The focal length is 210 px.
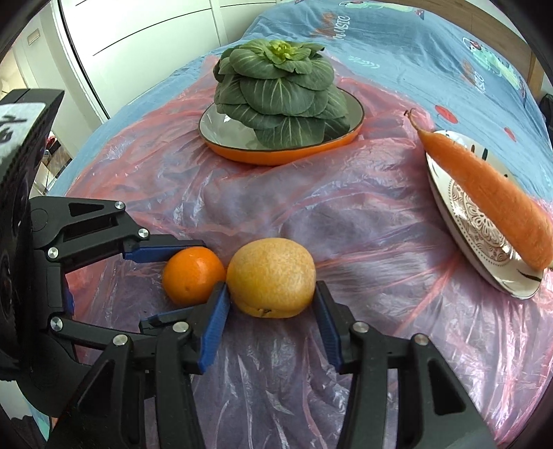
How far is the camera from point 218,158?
0.176m

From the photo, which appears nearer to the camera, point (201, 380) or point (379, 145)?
point (201, 380)

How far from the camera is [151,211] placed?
0.155 meters

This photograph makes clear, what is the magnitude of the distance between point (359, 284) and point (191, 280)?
0.307 feet

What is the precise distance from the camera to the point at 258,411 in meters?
0.084

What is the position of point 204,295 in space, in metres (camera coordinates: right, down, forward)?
(-0.037, 0.036, 0.111)

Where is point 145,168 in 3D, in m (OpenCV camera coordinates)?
(-0.127, -0.064, 0.183)

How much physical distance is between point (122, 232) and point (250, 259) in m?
0.081

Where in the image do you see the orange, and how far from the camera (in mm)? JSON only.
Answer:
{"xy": [192, 275], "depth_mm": 111}

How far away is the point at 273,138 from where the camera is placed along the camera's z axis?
6.40 inches

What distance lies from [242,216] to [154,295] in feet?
0.272

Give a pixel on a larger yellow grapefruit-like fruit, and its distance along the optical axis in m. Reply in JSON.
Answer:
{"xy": [271, 282], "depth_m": 0.096}

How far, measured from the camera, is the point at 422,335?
63 mm

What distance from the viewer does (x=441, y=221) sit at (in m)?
0.120

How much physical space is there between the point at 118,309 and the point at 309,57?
26.0 cm

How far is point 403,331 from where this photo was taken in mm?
90

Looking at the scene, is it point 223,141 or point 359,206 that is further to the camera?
point 223,141

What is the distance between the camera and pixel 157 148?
0.657 ft

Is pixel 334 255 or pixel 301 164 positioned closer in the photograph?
pixel 334 255
